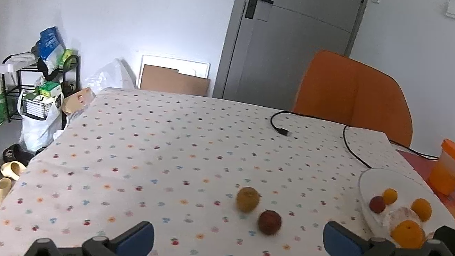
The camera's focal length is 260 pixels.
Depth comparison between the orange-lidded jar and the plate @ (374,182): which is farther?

the orange-lidded jar

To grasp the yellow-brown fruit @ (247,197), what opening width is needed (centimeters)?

approx. 2.5 cm

